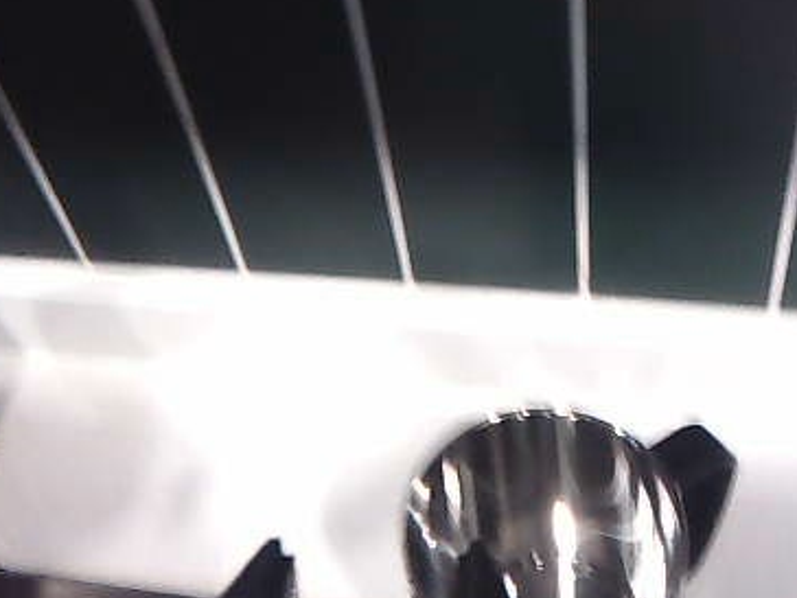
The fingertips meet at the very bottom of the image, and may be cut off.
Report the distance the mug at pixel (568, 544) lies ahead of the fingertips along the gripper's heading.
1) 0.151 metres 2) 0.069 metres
1) 0.151 metres
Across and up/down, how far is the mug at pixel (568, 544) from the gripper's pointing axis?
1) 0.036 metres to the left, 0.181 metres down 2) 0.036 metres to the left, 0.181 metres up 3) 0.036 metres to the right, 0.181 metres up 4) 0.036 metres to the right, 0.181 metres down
4) 0.036 metres to the right, 0.181 metres down
